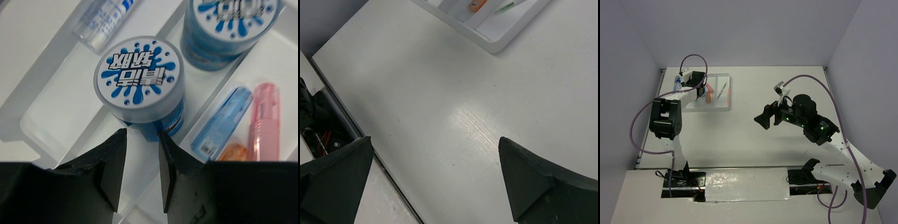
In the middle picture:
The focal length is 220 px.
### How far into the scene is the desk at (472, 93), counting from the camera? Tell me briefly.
The camera is 460 millimeters from the desk at (472, 93).

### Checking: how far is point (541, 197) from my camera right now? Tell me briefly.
About 85 millimeters.

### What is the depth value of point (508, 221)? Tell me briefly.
361 millimeters.

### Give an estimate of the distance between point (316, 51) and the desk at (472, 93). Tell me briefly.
Best guess: 563 millimeters.

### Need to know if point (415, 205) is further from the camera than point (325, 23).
No

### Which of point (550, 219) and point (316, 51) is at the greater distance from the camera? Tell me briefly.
Point (316, 51), by depth.

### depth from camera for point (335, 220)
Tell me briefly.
It's roughly 97 millimeters from the lens.

